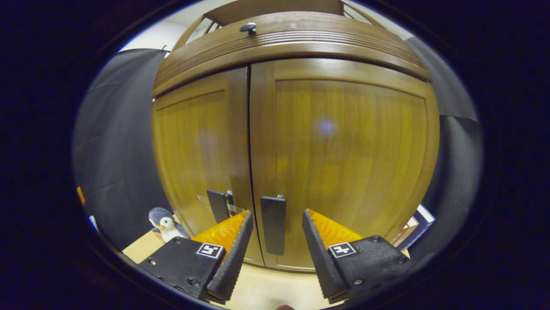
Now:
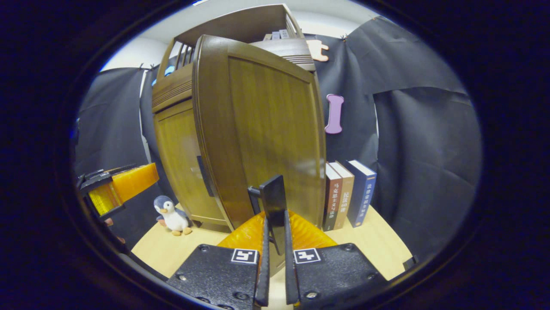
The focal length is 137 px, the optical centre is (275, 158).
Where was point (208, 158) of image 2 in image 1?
moved
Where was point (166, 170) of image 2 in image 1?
[164, 184]
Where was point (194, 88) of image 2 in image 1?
moved
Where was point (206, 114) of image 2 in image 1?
moved
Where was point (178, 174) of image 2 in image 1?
[180, 195]
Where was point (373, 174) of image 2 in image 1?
[432, 220]
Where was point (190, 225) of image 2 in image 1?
hidden
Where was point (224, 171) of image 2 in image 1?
moved
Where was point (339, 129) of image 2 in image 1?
hidden
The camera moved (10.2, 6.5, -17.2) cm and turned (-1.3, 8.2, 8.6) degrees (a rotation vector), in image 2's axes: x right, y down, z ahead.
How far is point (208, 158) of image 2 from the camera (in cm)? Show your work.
Same point in image 1: it moved, so can't triangulate
Estimated depth ≈ 12.4 cm
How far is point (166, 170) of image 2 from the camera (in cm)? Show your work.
Same point in image 1: (164, 184)
Lens distortion: too large to triangulate
Estimated depth ≈ 39.4 cm
